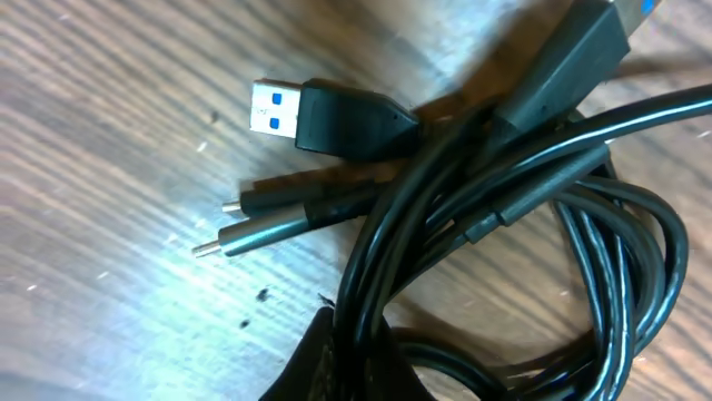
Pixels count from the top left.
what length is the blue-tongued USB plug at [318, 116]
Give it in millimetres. 44mm
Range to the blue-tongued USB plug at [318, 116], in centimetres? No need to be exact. 9cm
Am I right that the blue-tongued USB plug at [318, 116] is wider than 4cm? No
